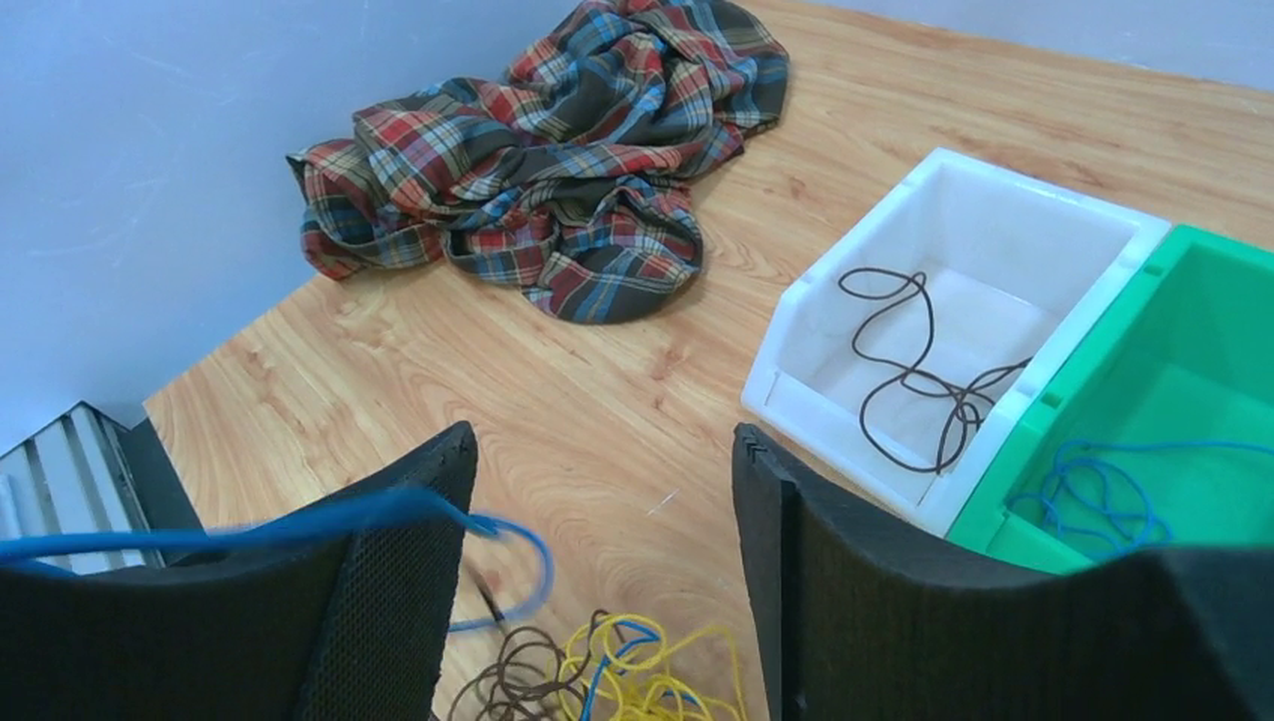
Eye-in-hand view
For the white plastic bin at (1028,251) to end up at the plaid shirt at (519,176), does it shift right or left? Left
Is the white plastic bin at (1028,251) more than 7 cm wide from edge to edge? Yep
